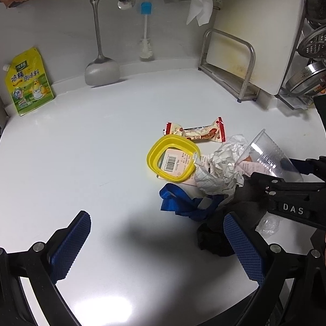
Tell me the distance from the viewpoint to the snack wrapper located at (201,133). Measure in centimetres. ~28.9 centimetres.
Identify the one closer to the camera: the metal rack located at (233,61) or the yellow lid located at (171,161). The yellow lid.
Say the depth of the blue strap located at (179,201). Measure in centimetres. ~19.5 centimetres.
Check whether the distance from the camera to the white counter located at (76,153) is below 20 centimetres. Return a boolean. False
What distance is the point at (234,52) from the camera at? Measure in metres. ~0.344 metres.
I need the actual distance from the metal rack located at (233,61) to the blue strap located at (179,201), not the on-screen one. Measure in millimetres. ~406 millimetres.
